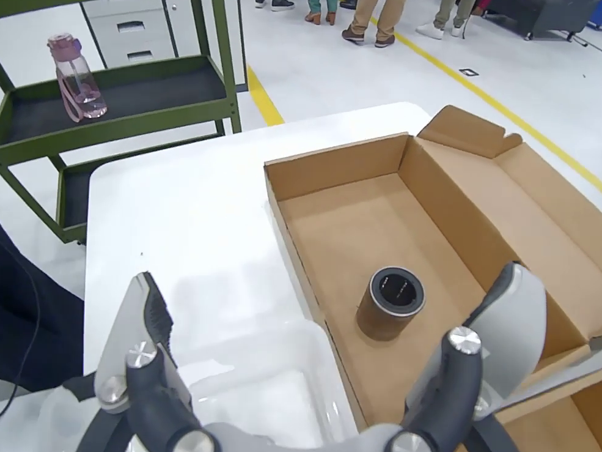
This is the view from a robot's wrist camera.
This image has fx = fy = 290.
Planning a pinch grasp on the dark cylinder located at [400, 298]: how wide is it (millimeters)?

47 mm.

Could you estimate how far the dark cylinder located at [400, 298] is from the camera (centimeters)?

27.6 cm.

